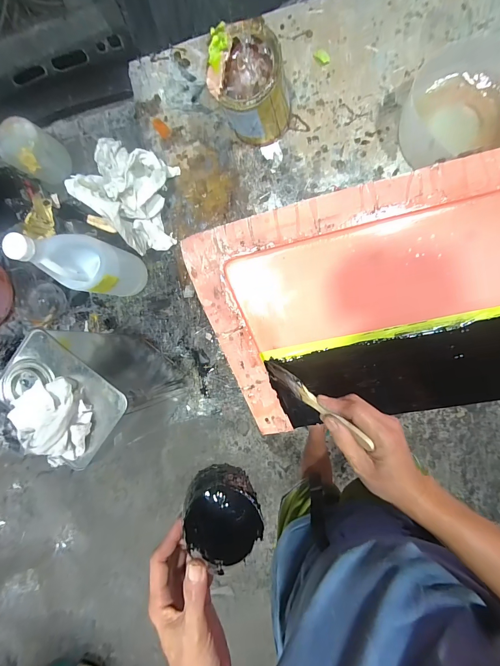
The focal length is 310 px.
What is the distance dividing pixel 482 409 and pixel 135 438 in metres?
1.410

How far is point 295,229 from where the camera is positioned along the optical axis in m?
0.372

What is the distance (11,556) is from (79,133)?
188.8 cm

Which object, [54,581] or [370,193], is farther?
[54,581]

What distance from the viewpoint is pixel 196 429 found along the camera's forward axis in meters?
1.324

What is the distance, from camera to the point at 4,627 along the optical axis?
1487 mm

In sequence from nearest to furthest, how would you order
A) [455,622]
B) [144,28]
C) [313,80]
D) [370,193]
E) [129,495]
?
1. [455,622]
2. [370,193]
3. [313,80]
4. [144,28]
5. [129,495]

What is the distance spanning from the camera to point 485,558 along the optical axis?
0.289 meters

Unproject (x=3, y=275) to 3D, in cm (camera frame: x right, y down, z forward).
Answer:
(-46.8, -11.0, 58.6)

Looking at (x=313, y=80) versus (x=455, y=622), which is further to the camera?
(x=313, y=80)

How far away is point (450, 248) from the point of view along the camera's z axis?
1.201ft

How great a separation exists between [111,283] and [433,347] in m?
0.556

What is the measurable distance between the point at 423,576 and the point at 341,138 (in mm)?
618

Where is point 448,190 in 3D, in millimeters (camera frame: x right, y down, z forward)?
(224, -161, 348)

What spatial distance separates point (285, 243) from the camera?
374 mm

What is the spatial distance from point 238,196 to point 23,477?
1612mm

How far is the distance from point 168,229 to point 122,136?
19.8cm

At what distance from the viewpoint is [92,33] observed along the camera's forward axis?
38.32 inches

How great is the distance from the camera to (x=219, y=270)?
38.8 centimetres

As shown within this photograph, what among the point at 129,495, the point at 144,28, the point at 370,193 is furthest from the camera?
the point at 129,495

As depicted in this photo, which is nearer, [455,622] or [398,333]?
[455,622]

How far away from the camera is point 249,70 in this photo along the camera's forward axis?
1.401 ft

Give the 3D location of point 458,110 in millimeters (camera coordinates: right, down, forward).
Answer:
(331, -354, 490)
